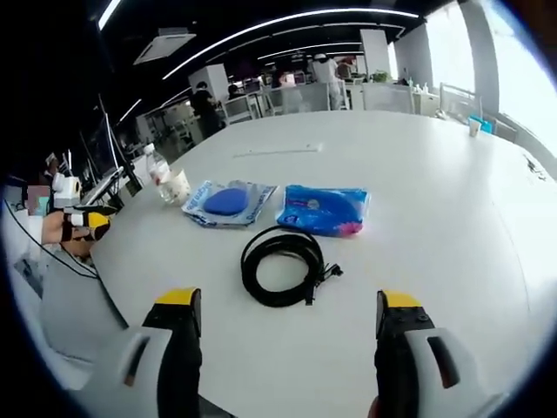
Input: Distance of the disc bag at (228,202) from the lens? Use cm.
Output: 35.6 centimetres
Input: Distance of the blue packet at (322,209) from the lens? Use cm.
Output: 28.7 centimetres
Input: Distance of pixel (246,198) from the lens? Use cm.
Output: 35.4 centimetres
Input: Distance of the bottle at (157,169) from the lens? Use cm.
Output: 37.9 centimetres
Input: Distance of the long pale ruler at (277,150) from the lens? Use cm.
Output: 55.3 centimetres
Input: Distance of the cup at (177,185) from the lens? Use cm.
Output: 37.8 centimetres
